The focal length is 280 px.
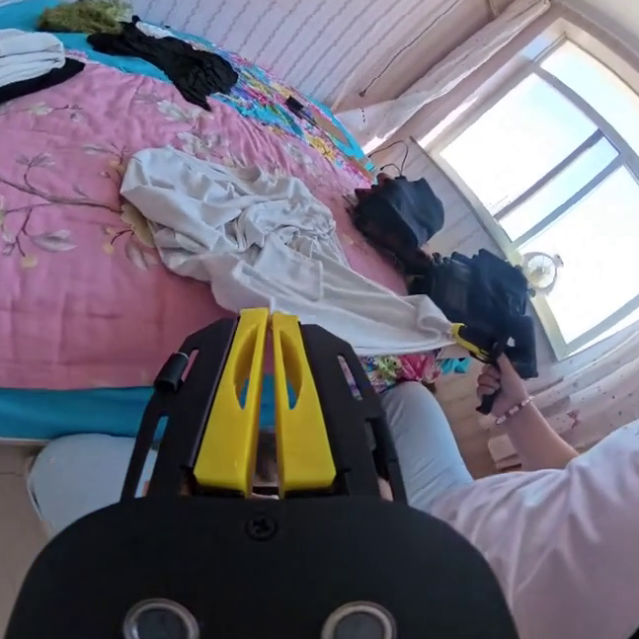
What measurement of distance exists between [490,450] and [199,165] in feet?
7.352

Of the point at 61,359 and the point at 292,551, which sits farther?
the point at 61,359

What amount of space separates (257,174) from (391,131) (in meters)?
2.232

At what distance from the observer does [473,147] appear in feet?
6.619

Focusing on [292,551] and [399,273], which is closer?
[292,551]

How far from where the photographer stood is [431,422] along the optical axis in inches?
24.10

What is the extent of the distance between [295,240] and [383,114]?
7.423 feet

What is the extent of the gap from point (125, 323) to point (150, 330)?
32mm

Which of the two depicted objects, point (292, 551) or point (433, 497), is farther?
point (433, 497)

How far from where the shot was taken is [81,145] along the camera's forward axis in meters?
0.303

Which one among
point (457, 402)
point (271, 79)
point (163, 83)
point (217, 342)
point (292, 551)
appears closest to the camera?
point (292, 551)

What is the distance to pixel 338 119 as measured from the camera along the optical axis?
6.514 feet

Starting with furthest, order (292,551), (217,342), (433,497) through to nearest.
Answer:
1. (433,497)
2. (217,342)
3. (292,551)

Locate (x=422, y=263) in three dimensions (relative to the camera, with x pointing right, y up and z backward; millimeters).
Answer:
(361, 191, -936)

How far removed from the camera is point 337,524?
0.049 meters

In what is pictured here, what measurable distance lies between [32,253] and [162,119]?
0.494 meters

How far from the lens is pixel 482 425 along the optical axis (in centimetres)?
176.2

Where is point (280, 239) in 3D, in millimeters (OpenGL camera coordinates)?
(-77, 164, -554)

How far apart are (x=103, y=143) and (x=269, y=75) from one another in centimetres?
182.3

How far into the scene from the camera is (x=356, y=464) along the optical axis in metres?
0.066

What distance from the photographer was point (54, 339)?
0.684 feet

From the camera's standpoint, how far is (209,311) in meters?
0.369

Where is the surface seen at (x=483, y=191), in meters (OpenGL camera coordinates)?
(1.417, 1.041, -2.011)
